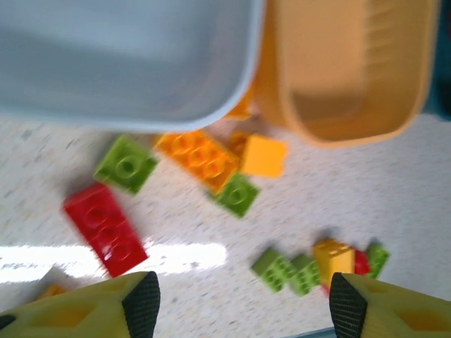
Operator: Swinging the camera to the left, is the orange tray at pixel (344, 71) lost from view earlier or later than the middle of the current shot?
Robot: Earlier
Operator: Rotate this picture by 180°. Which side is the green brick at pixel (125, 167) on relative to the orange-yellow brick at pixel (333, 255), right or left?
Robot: Right
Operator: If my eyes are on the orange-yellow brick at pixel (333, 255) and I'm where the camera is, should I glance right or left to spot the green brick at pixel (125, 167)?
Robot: Left
